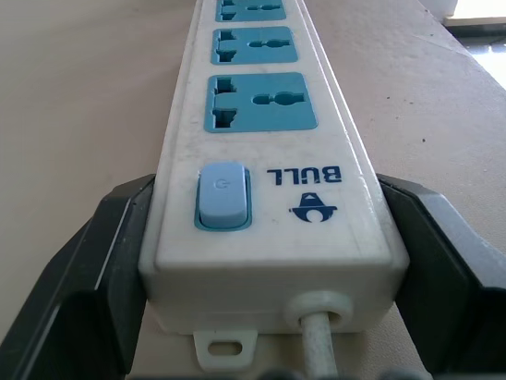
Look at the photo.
Prompt: how wide the pale blue rocker switch near (222, 194) is? Answer in inches.
Response: 0.5in, roughly.

Prompt: What depth does the camera see the pale blue rocker switch near (222, 194) at? Answer in inches.
Response: It's about 3.3in away.

